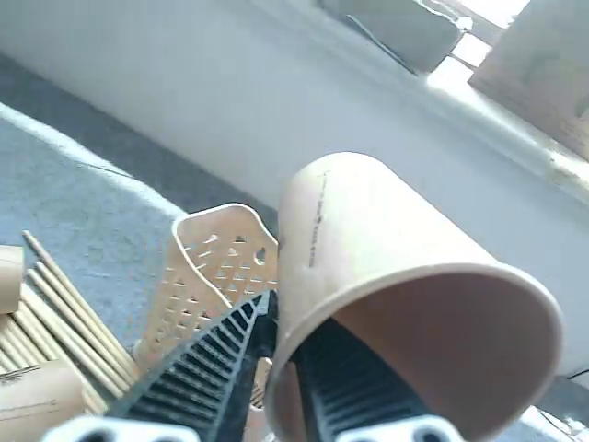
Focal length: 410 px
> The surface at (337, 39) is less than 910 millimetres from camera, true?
Yes.
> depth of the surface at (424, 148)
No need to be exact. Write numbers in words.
Four hundred ninety-three millimetres.
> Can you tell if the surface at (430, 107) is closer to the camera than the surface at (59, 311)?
No.
